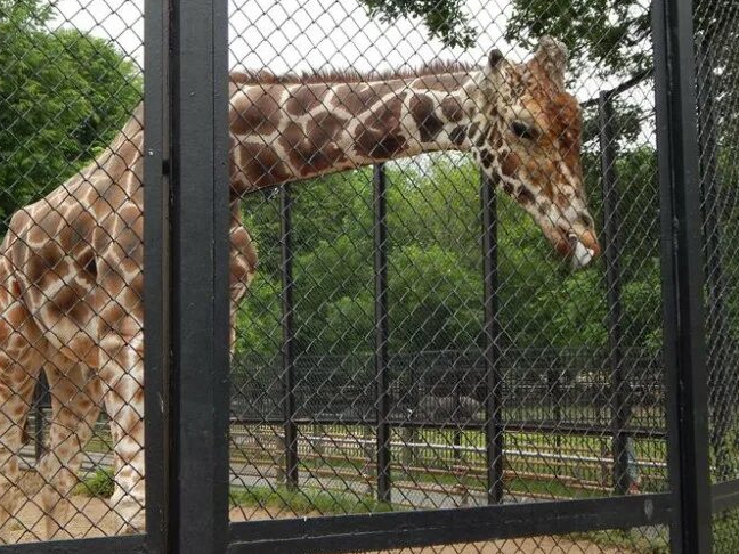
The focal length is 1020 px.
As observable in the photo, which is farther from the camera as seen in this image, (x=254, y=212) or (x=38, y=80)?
(x=254, y=212)

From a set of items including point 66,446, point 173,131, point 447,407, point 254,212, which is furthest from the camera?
point 447,407

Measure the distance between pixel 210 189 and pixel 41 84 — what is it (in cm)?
65

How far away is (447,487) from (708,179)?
4.82 metres

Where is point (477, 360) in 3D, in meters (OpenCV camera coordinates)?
(0.73, 0.57, 7.04)

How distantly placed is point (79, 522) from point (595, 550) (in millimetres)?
4252

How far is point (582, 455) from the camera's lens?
654 centimetres

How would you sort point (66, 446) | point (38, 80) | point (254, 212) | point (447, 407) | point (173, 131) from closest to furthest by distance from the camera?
point (173, 131) → point (38, 80) → point (66, 446) → point (254, 212) → point (447, 407)

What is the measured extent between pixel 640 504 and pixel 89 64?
195 centimetres

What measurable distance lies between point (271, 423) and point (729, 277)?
1.91 m

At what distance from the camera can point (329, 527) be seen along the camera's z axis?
7.64 feet

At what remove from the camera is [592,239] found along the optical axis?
4007 mm

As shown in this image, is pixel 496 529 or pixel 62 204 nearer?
pixel 496 529

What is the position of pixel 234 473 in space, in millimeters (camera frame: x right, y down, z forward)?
(-349, 508, 2649)

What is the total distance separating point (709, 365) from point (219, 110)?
2180 mm

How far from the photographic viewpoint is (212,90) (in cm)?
219

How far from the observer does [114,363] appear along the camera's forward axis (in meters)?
3.88

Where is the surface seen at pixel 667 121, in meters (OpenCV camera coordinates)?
(0.90, -0.47, 3.10)

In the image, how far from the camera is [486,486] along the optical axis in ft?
22.4

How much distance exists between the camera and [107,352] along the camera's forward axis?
391 cm

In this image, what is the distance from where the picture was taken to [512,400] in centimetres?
734

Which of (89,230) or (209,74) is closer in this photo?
(209,74)

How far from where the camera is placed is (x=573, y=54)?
5.32 m
